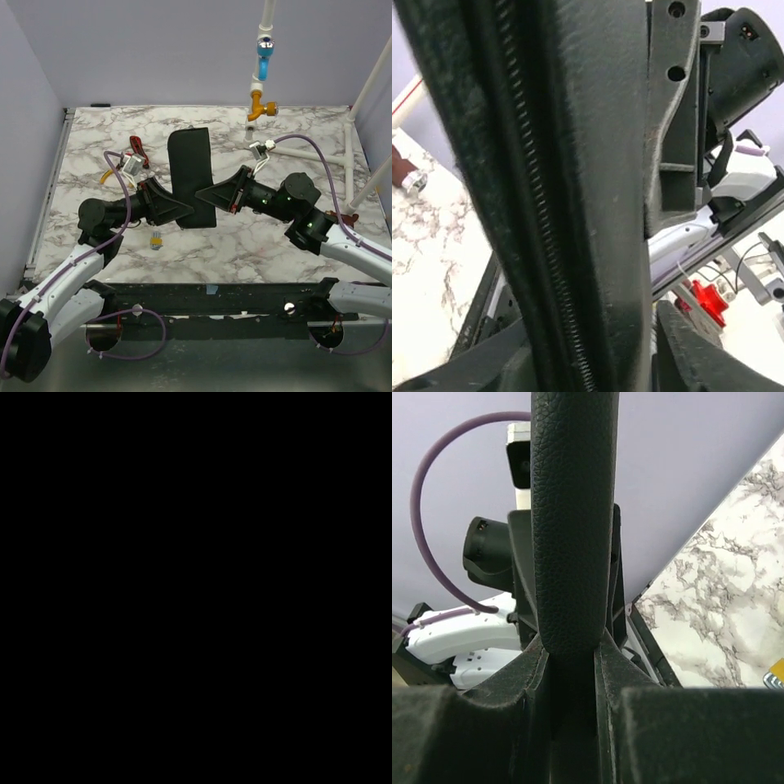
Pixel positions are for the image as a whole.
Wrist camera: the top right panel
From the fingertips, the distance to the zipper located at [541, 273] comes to 7 cm.
